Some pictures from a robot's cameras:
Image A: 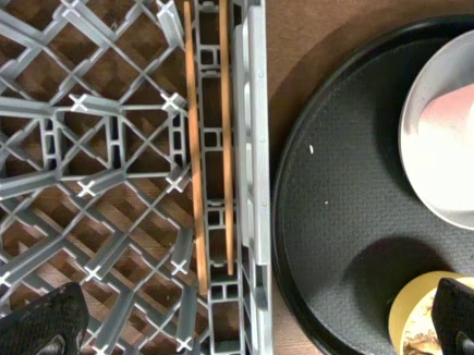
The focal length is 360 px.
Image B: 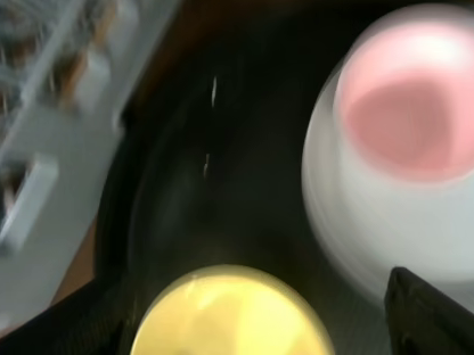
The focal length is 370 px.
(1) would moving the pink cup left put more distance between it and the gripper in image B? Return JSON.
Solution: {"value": false}
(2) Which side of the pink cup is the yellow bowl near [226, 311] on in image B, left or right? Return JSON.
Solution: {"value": "left"}
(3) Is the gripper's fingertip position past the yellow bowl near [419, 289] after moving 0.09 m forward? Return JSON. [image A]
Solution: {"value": false}
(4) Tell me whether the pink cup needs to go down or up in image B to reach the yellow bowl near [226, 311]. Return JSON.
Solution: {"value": "down"}
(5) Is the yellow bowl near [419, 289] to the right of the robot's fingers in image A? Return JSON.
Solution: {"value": true}
